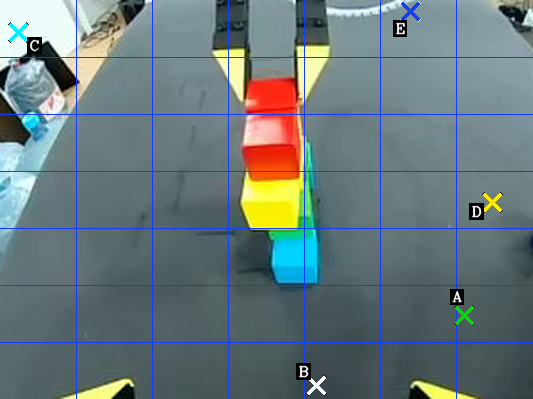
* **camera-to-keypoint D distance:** 29.1 cm
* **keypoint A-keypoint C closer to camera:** keypoint A
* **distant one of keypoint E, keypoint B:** keypoint E
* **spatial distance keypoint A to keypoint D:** 11.4 cm
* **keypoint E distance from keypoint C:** 253.0 cm
